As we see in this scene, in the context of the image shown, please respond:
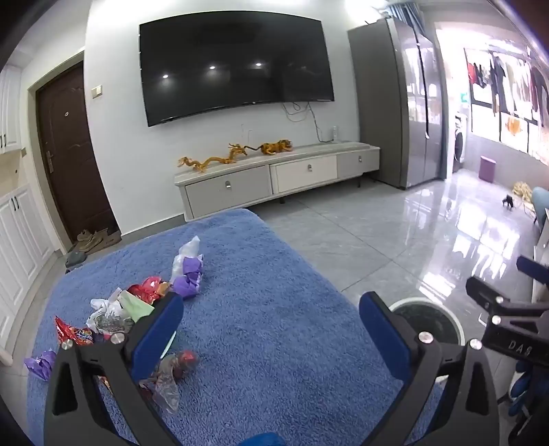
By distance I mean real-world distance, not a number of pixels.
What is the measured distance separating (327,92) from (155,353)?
203.1cm

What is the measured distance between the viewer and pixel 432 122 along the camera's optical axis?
1511 mm

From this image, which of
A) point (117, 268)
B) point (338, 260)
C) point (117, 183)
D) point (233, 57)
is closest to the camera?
point (117, 268)

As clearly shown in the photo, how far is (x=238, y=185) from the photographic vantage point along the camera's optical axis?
1366 mm

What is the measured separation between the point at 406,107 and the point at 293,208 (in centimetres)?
136.3

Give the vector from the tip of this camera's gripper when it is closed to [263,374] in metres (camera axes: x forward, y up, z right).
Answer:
(0.045, -0.109, -0.008)

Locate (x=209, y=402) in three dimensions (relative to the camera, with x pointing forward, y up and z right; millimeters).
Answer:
(148, -167, -60)

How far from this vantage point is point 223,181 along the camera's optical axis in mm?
1306

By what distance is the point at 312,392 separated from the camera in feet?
0.495

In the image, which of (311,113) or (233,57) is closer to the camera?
(233,57)

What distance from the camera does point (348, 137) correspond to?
1.909 metres

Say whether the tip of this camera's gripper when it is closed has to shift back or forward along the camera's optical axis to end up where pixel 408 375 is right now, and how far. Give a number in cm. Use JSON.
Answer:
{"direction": "back", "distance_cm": 8.0}

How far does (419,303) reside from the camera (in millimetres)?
423

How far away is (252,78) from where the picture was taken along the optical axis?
4.156 ft

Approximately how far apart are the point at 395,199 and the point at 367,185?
0.372 meters

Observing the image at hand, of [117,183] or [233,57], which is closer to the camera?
[233,57]

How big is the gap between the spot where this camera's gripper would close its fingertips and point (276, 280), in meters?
0.167

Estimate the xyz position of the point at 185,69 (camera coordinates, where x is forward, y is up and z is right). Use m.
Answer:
(1.039, 1.112, -0.588)

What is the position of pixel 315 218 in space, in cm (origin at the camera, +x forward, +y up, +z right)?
(141.9, 8.7, 30.1)

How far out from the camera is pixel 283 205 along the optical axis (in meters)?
1.645

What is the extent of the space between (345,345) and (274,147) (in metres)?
1.515

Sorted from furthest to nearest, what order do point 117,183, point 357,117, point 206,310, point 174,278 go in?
1. point 357,117
2. point 117,183
3. point 174,278
4. point 206,310

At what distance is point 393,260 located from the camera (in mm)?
936

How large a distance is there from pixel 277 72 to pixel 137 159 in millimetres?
1251

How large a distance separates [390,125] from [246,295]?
2013 mm

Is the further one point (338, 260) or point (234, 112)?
point (234, 112)

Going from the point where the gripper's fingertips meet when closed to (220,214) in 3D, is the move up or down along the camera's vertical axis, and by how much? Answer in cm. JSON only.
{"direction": "up", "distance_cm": 7.4}
